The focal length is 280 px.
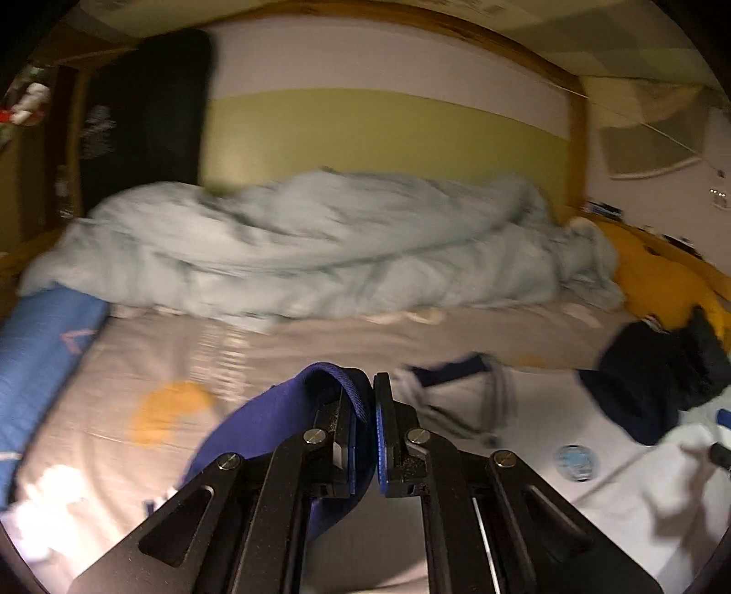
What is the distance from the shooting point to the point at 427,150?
804 mm

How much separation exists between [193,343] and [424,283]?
44.3 cm

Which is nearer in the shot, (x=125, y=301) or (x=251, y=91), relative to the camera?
(x=125, y=301)

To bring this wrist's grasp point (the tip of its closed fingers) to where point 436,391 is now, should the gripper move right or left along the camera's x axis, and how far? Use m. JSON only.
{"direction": "right", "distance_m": 0.100}

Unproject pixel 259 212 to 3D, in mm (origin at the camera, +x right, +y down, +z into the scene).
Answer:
(-211, -193, 513)

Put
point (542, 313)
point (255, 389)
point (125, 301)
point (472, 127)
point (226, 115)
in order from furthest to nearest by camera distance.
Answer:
point (472, 127) > point (226, 115) > point (542, 313) > point (125, 301) > point (255, 389)

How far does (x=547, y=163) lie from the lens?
2.959 ft

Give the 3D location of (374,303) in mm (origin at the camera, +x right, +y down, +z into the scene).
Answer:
(19, -10, 529)

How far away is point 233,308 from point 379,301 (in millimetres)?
274

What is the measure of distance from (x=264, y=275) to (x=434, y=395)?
35.0 centimetres

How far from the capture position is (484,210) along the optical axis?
59.9cm

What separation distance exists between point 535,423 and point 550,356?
18.7 cm

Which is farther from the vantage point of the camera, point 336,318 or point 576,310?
point 576,310

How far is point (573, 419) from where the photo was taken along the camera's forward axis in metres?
0.291

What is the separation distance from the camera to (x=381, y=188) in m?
0.554

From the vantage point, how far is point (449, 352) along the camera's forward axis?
0.446 m

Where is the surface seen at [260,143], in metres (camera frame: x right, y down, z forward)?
(-0.312, -0.492, 0.692)

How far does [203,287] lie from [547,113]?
1396mm

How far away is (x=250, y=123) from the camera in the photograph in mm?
656

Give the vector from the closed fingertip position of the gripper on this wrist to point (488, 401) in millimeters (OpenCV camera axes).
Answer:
(168, 92, 212)

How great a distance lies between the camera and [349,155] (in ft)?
2.515

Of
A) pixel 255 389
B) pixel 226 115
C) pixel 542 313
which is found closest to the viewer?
pixel 255 389

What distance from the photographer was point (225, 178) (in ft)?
2.337

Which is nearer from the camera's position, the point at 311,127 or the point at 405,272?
the point at 405,272

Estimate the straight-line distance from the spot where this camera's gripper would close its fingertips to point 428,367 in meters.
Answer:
0.309

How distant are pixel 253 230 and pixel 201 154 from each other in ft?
1.595

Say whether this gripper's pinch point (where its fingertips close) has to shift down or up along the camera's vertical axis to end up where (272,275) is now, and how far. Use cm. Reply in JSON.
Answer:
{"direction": "up", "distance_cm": 9.5}
